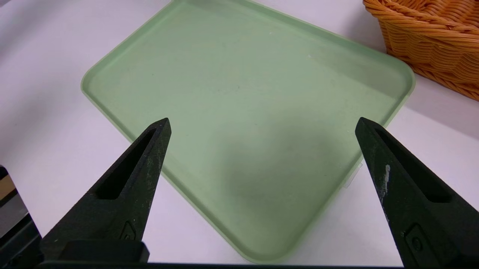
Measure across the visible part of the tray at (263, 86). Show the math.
True span ~ 27.2 cm
Edge pixels: (169, 181), (322, 29)
Span in pixels = sqrt((322 - 169)**2 + (181 - 29)**2) = 216 px
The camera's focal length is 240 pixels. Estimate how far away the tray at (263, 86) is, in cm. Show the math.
Depth = focal length * true span / span in pixels = 240 * 27.2 / 216 = 30.2 cm
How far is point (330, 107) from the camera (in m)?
0.273
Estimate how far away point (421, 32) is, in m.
0.200
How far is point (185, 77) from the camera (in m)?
0.337
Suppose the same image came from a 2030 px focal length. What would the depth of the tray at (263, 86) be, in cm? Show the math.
Depth = focal length * true span / span in pixels = 2030 * 27.2 / 216 = 255.6 cm
